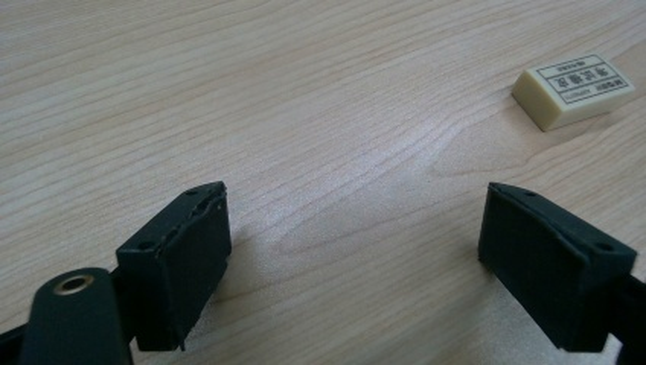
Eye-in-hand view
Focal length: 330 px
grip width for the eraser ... 0.02 m
